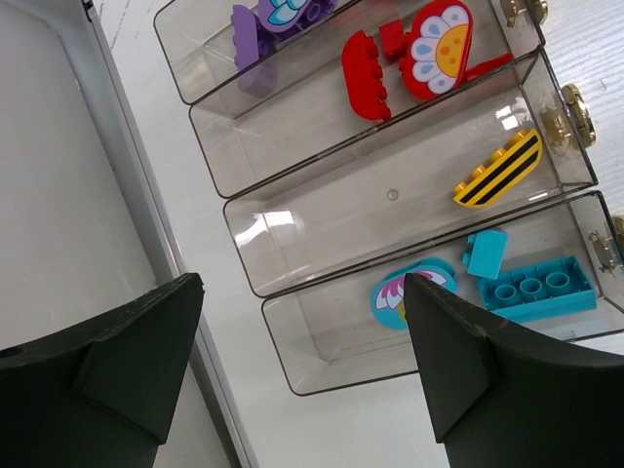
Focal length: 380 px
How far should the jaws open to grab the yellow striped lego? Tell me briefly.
The real-world width of the yellow striped lego is close to 2.3 cm.
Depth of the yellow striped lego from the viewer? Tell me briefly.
The camera is separated from the yellow striped lego by 23.7 cm.
